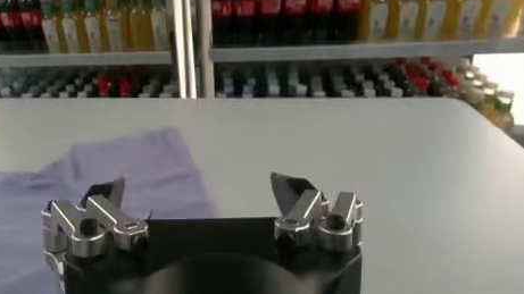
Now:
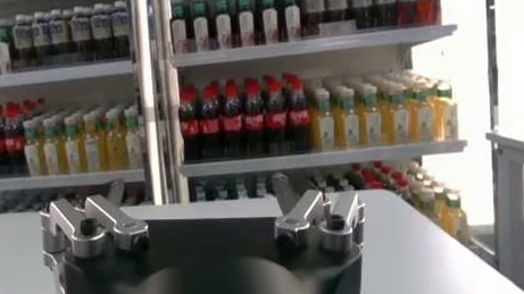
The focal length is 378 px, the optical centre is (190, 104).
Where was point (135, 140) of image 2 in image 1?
[161, 18]
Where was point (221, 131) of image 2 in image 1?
[257, 14]
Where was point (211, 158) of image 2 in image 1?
[243, 43]
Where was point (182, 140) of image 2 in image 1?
[211, 20]
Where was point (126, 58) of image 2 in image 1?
out of view
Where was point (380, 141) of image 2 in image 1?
[438, 34]
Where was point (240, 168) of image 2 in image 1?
[273, 56]
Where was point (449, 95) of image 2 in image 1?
out of view
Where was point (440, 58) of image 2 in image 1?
out of view
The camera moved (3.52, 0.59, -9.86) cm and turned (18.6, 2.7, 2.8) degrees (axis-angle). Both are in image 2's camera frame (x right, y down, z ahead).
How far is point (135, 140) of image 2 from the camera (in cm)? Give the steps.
Match in image 1: (161, 18)
Lens distortion: small
Corrected for the turn = (161, 18) rotated by (-18.6, -2.7, -2.8) degrees = (142, 144)
Shift in x = 142 - 135 = 7 px, too small to triangulate
Estimated depth ≈ 125.2 cm
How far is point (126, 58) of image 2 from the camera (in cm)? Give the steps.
Match in image 1: out of view, so can't triangulate
Estimated depth ≈ 127.6 cm
